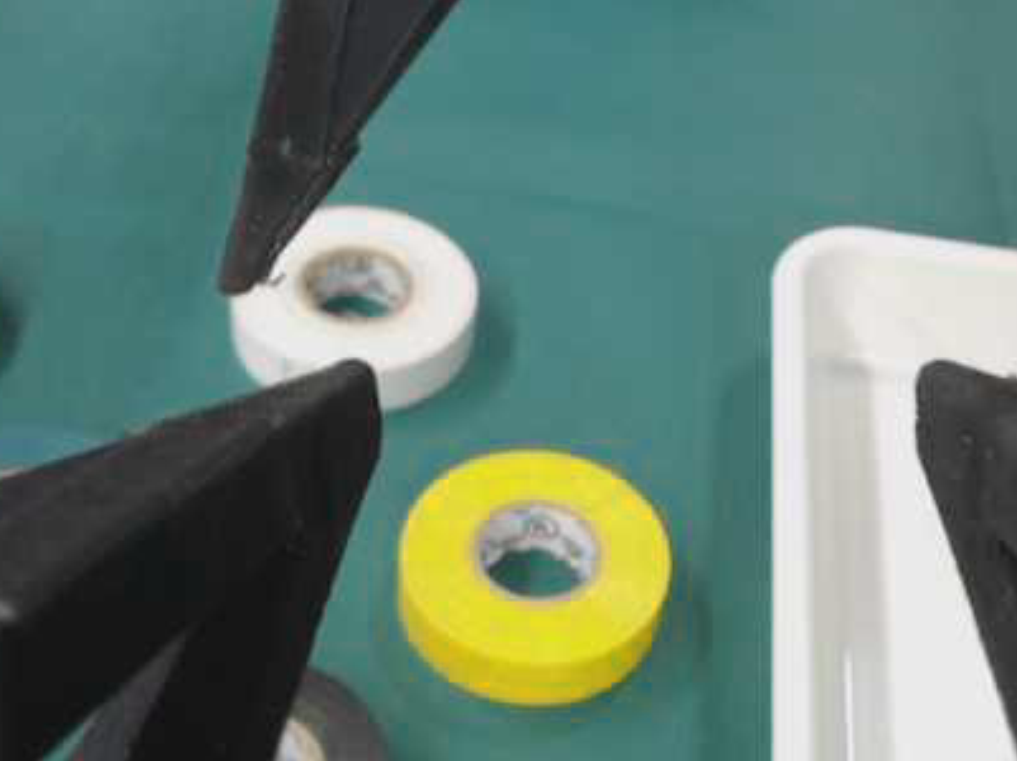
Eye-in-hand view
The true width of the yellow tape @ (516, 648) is 0.072 m.
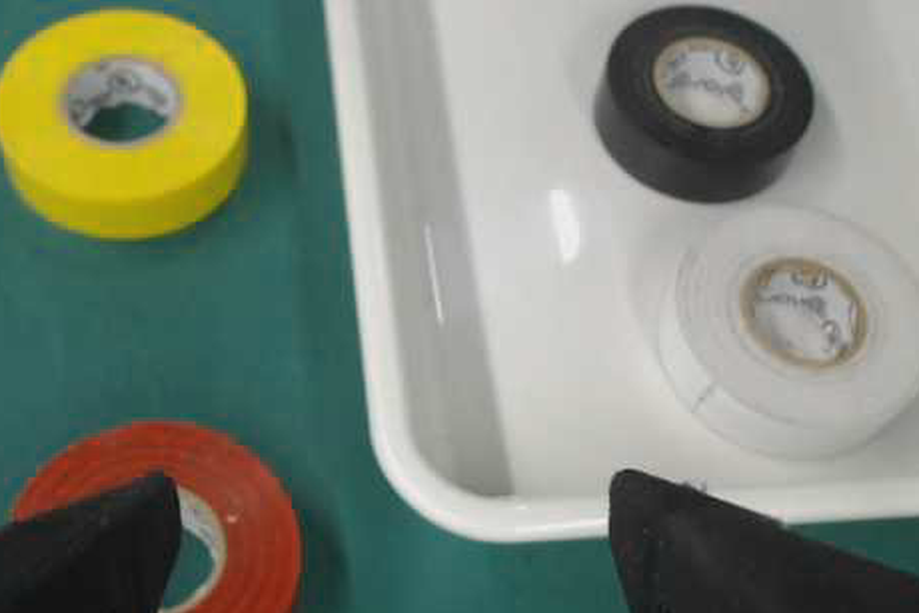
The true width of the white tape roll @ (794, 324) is 0.073 m.
